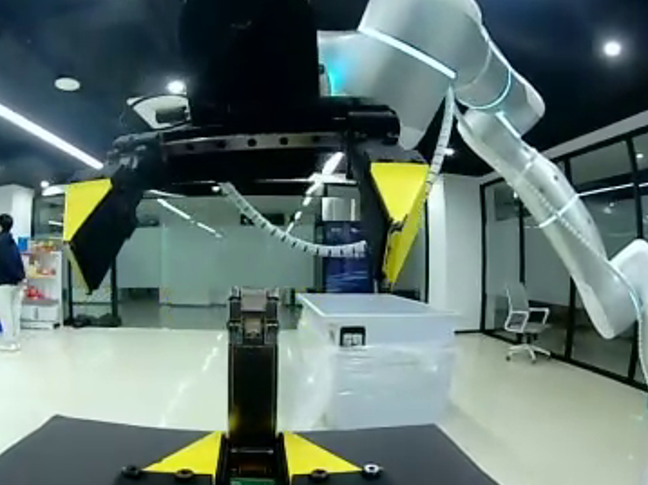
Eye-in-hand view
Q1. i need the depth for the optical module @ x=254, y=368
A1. The optical module @ x=254, y=368 is at a depth of 0.1 meters.

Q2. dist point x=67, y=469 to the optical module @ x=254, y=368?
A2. Point x=67, y=469 and the optical module @ x=254, y=368 are 0.5 meters apart.

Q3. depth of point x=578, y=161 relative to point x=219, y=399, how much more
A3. In this image, point x=578, y=161 is behind point x=219, y=399 by roughly 1.1 meters.

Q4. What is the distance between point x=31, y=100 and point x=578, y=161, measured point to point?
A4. A string stretched from point x=31, y=100 to point x=578, y=161 would measure 6.0 meters.

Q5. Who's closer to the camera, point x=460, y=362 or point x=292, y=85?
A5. Looking at point x=460, y=362 and point x=292, y=85, the camera sits closer to point x=292, y=85.

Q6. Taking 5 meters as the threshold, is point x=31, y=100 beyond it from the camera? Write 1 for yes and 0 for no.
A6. 0

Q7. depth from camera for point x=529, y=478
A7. Relative to the camera, point x=529, y=478 sits at a depth of 1.5 meters.

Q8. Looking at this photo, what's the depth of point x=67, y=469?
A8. From the viewpoint of this photo, point x=67, y=469 is 0.3 meters away.

